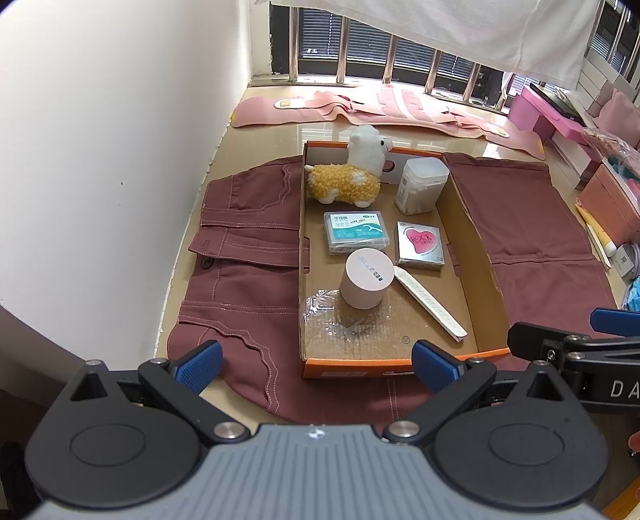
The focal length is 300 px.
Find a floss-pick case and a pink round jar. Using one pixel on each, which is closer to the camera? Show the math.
Floss-pick case: at (355, 232), depth: about 38.3 cm
Pink round jar: at (366, 278), depth: about 31.7 cm
Comparison: 31.7 < 38.3
Closer: pink round jar
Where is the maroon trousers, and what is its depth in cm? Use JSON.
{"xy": [247, 280], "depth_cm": 35.4}
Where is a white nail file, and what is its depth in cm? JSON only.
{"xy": [429, 301], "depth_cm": 34.6}
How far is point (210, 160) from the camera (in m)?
0.510
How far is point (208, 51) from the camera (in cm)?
39.9
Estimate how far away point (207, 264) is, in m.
0.377
